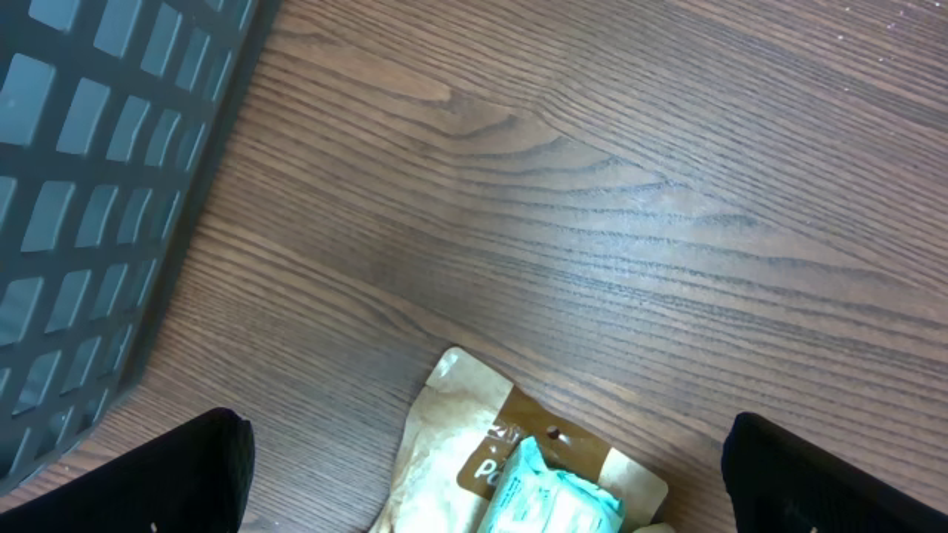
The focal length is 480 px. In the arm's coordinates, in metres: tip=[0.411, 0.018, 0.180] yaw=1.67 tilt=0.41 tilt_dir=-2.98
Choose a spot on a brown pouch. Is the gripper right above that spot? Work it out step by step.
Brown pouch: pixel (476, 415)
Spot straight below the gripper: (484, 312)
Offset right in the picture: about -0.003 m
Offset up in the picture: about -0.055 m
Picture right, in the arm's axes = (cos(yaw), sin(yaw)) = (cos(1.67), sin(1.67)) = (-0.099, 0.995)
Picture up, in the arm's axes = (-sin(yaw), cos(yaw)) = (-0.995, -0.099)
Move = offset right * picture right + offset up * picture up = -0.003 * (-0.099, 0.995) + (-0.055) * (-0.995, -0.099) = (0.055, 0.002) m
Target = tip + move = (0.411, 0.018) + (0.055, 0.002) = (0.466, 0.020) m
Distance to move = sqrt(0.055^2 + 0.002^2) = 0.055 m
Lined up (within 0.02 m)? 0.055 >= 0.02, so no
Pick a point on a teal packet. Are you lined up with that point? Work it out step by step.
Teal packet: pixel (548, 502)
Spot straight below the gripper: (484, 312)
Offset right in the picture: about 0.035 m
Offset up in the picture: about -0.094 m
Picture right, in the arm's axes = (cos(yaw), sin(yaw)) = (cos(1.67), sin(1.67)) = (-0.099, 0.995)
Picture up, in the arm's axes = (-sin(yaw), cos(yaw)) = (-0.995, -0.099)
Move = offset right * picture right + offset up * picture up = 0.035 * (-0.099, 0.995) + (-0.094) * (-0.995, -0.099) = (0.090, 0.044) m
Target = tip + move = (0.411, 0.018) + (0.090, 0.044) = (0.501, 0.062) m
Distance to move = sqrt(0.090^2 + 0.044^2) = 0.100 m
Lined up (within 0.02 m)? 0.100 >= 0.02, so no
